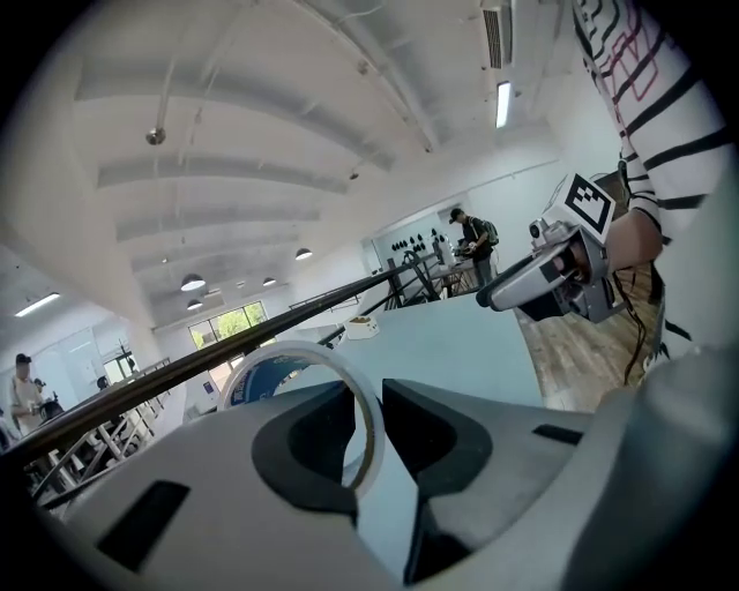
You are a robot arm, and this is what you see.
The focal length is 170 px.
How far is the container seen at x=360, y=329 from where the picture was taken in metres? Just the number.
0.83
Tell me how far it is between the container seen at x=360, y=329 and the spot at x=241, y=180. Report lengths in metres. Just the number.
3.56
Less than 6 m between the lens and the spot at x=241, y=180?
Yes.
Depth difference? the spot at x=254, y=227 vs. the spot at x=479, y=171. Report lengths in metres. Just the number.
1.04
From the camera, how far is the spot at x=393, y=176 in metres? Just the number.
3.92
